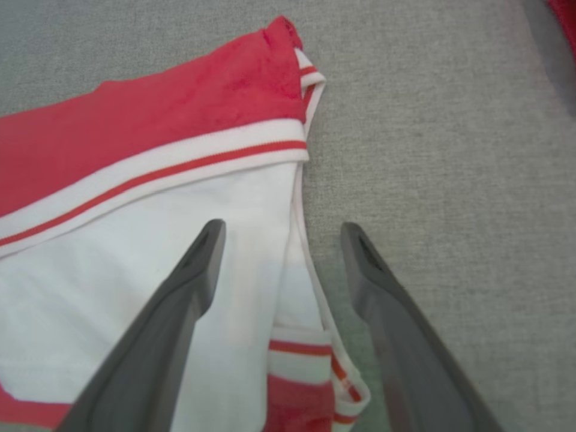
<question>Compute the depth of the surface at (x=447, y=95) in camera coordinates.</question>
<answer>13.3 cm.</answer>
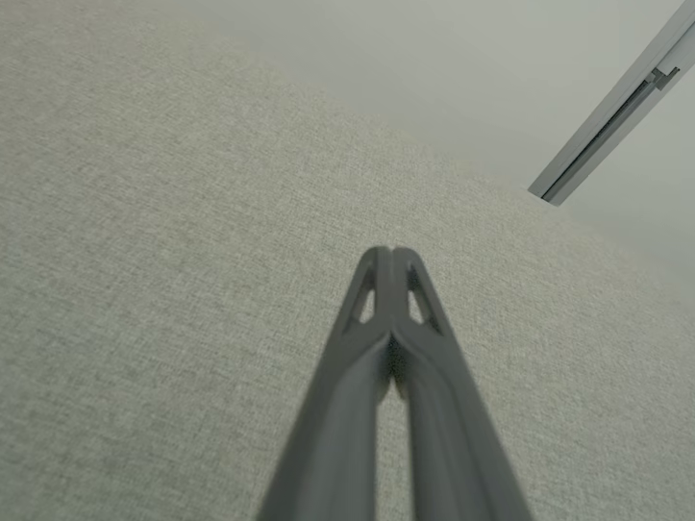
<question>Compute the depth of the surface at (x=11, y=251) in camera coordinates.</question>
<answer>18.6 cm.</answer>
